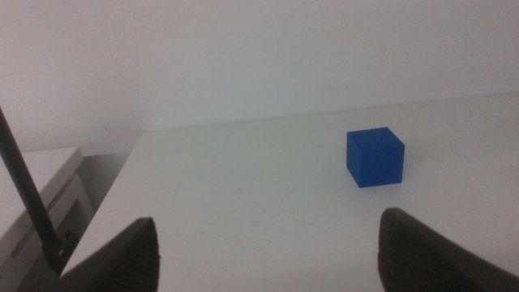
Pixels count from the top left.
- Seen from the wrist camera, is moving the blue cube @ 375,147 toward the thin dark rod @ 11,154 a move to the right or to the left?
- Left.
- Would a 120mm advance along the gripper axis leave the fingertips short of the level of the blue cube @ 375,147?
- Yes.
